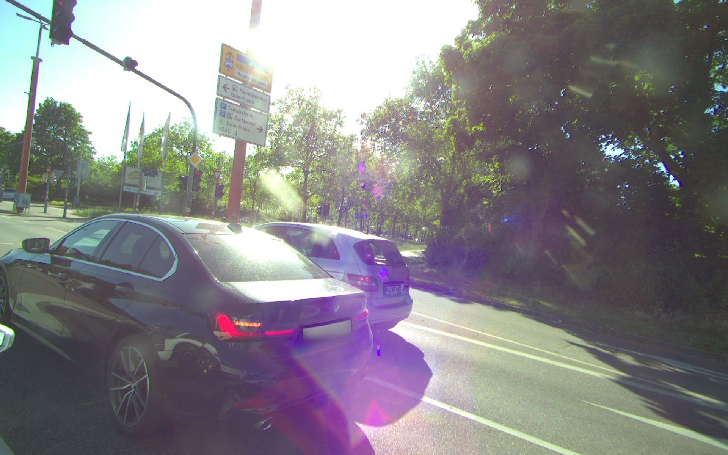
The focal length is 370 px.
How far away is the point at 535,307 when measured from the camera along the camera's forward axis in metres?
10.7

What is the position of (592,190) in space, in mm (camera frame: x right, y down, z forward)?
(9115, -1823, 15011)

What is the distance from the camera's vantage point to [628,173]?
431 inches

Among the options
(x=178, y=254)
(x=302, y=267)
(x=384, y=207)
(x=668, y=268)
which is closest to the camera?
(x=178, y=254)

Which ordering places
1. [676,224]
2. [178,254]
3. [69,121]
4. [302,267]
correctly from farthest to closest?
[69,121], [676,224], [302,267], [178,254]

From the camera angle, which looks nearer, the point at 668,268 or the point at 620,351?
the point at 620,351

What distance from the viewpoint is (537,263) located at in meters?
14.0

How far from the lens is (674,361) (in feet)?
23.6

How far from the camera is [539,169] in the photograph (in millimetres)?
11704

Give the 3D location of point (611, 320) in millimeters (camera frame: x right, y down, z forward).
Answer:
(6451, 2108, 9824)

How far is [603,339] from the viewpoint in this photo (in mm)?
8363

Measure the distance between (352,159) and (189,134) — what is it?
1726 cm

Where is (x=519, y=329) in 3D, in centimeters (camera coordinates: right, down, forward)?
(337, 193, 819)

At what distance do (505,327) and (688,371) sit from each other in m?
3.07

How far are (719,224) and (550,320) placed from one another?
413 inches

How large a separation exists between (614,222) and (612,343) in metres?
8.07

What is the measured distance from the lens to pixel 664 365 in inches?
265

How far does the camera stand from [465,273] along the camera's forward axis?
15.5 meters

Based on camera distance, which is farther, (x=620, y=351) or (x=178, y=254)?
(x=620, y=351)

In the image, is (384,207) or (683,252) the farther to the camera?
(384,207)

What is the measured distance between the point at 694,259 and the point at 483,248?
661cm

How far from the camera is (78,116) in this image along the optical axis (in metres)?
55.1

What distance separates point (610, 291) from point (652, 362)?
5.26 m
